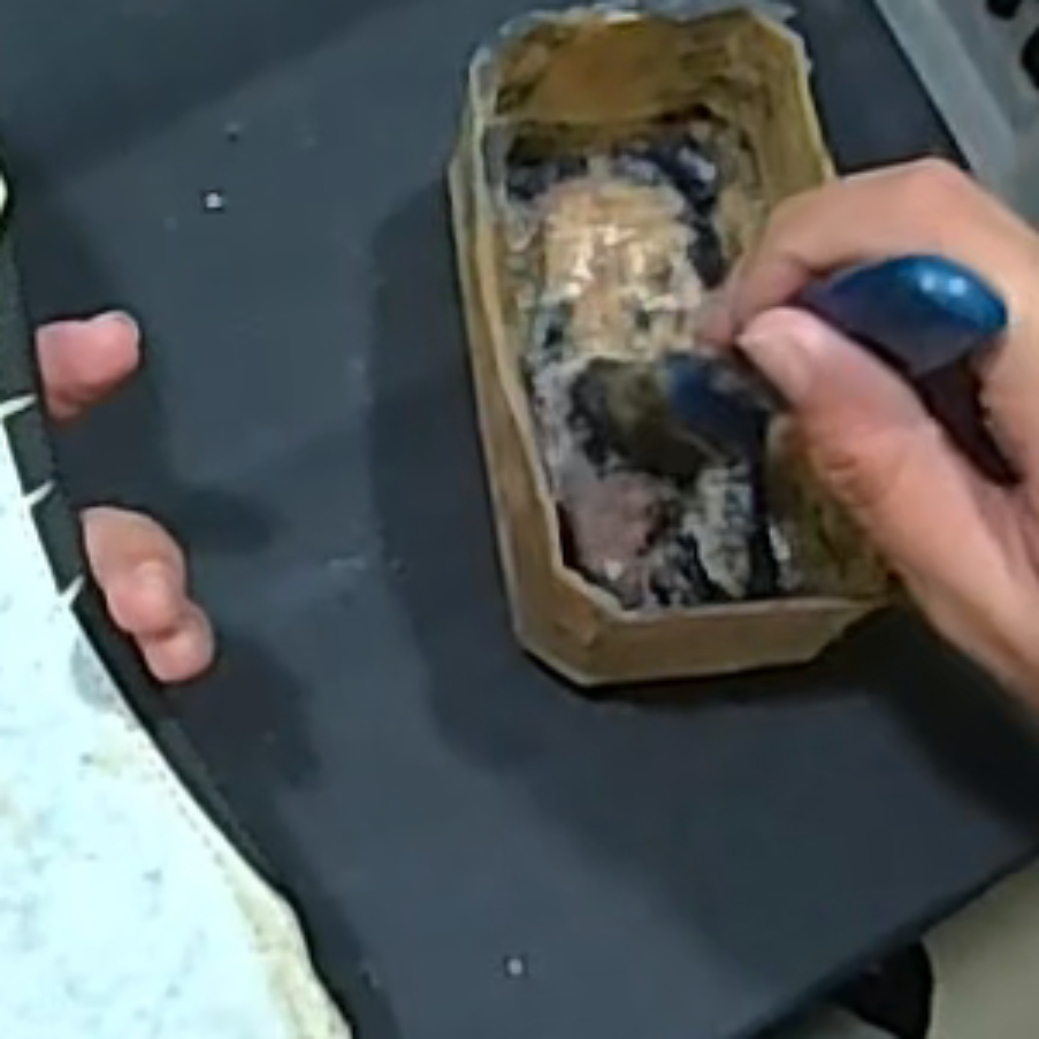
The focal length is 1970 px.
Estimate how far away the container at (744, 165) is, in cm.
40.0
